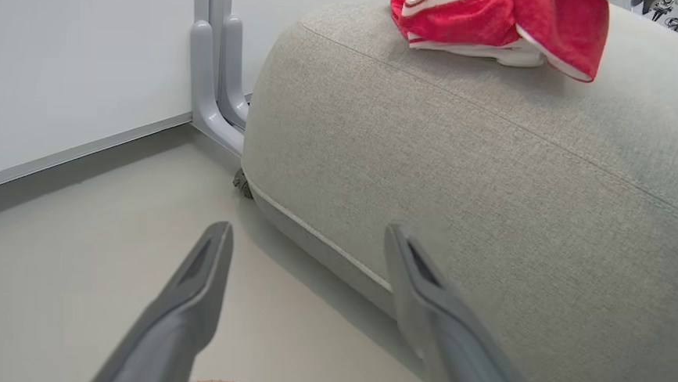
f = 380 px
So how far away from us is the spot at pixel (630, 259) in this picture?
Depth: 30.8 centimetres.
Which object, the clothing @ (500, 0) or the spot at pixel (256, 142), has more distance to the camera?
I think the spot at pixel (256, 142).
